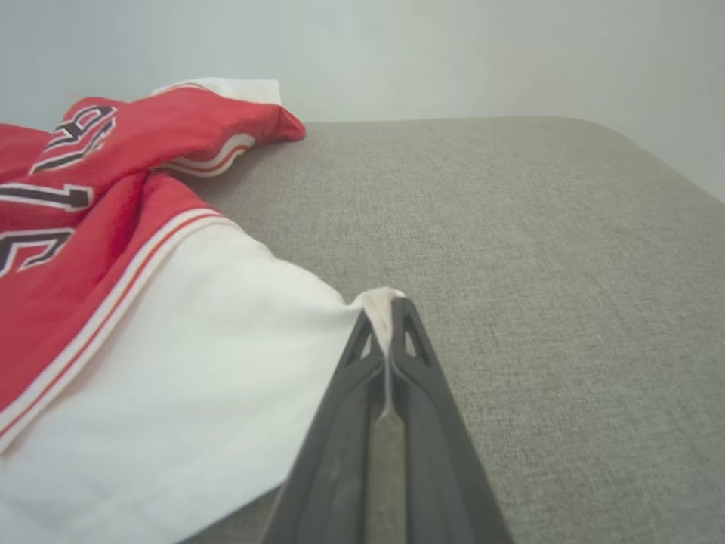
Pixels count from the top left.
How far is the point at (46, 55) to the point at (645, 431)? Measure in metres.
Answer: 0.679
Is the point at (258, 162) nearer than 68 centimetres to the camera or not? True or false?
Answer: true
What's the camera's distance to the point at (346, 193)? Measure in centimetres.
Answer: 24.5
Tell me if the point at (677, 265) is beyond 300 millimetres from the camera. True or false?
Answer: false
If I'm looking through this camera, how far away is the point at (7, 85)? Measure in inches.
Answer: 19.6
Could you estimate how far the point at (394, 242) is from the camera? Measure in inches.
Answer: 8.0
